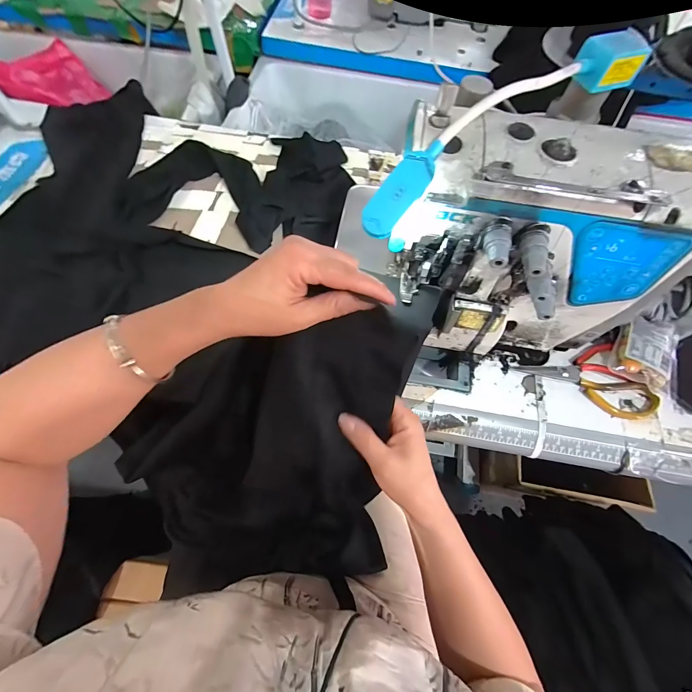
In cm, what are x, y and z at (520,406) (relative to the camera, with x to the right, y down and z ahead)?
(23.4, 8.1, 43.4)

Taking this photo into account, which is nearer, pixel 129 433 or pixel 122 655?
pixel 122 655

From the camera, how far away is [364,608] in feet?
1.298

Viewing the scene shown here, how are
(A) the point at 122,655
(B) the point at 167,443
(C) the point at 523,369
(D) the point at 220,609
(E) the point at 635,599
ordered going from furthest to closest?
1. (E) the point at 635,599
2. (C) the point at 523,369
3. (B) the point at 167,443
4. (D) the point at 220,609
5. (A) the point at 122,655

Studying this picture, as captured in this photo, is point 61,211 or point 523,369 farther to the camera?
point 61,211

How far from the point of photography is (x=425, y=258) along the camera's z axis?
0.358m

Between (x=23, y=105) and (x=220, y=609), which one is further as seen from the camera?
(x=23, y=105)

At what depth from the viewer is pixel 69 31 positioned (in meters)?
0.830

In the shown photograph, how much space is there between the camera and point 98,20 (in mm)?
815

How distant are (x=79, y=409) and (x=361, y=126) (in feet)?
2.881

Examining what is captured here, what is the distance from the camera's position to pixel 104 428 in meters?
0.264

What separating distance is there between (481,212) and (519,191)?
0.106ft

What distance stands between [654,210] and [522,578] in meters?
0.590

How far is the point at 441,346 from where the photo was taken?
448mm

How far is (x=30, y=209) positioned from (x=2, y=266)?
0.109 m

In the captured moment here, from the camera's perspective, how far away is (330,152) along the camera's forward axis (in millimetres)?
612

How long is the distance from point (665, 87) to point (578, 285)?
1.166ft

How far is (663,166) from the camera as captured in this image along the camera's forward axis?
0.277m

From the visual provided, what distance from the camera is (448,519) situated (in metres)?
0.306

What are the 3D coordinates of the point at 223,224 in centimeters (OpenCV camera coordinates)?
(-20.8, -20.6, 54.9)

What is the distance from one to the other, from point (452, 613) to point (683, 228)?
0.401 m

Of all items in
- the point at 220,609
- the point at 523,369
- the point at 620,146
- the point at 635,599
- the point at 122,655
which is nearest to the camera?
the point at 122,655

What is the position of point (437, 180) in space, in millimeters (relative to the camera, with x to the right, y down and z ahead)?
(79, -143, 281)
